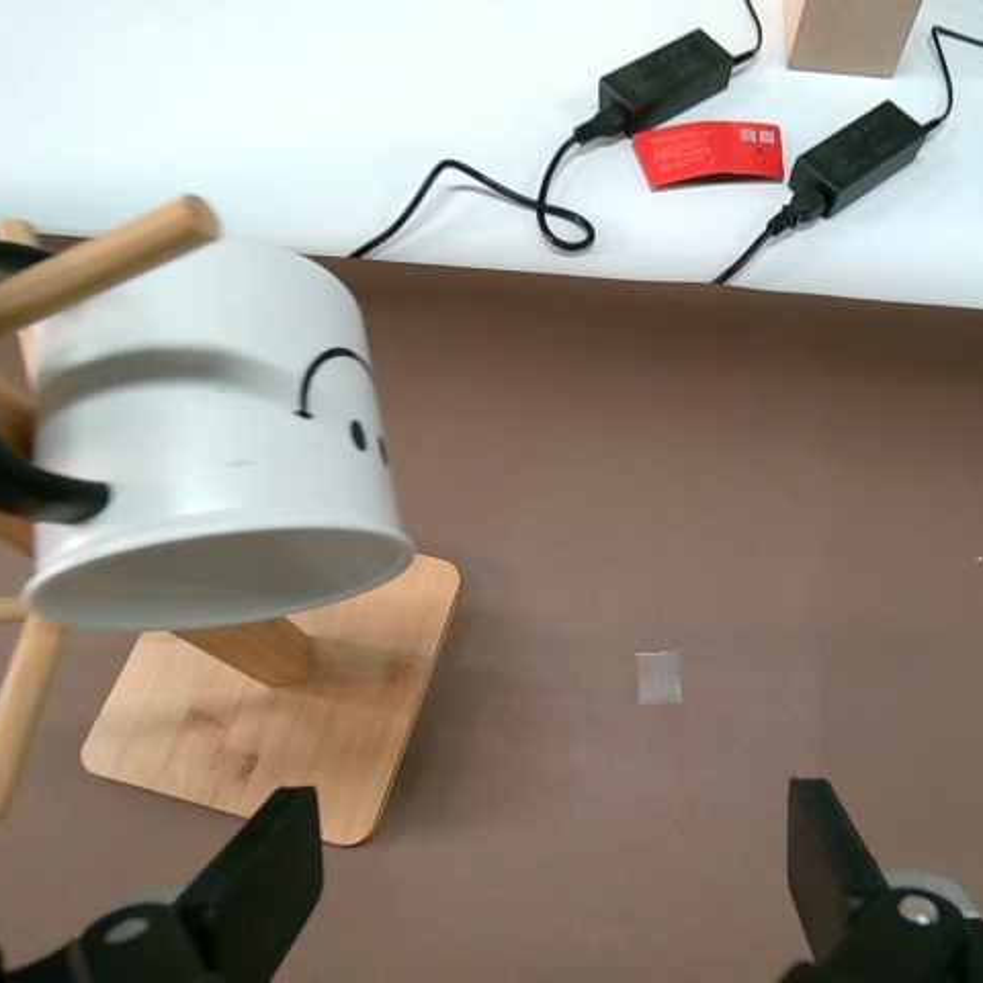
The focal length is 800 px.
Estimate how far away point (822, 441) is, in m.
0.523
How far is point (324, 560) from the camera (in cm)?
24.7
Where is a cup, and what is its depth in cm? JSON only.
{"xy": [207, 388], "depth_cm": 18.9}
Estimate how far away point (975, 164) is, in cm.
64.4
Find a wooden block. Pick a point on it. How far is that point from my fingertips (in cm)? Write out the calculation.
Where the fingertips would meet: at (558, 800), depth: about 16.4 cm
Wooden block: at (836, 35), depth: about 65.0 cm
Ahead = object depth - fingertip depth = 65.0 - 16.4 = 48.6 cm
Right of the fingertips: about 19.9 cm
Down from the fingertips: about -44.6 cm
Distance = sqrt(ahead^2 + right^2 + down^2) = sqrt(48.6^2 + 19.9^2 + (-44.6)^2) = 68.9 cm
